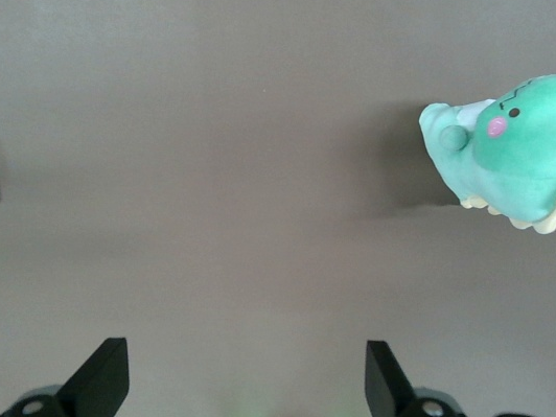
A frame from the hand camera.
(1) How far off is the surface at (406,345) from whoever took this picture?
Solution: Roughly 59.2 cm from the viewpoint.
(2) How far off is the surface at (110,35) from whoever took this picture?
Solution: Roughly 44.3 cm from the viewpoint.
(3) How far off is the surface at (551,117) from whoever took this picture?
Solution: Roughly 31.4 cm from the viewpoint.
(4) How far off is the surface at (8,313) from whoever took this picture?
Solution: Roughly 56.5 cm from the viewpoint.
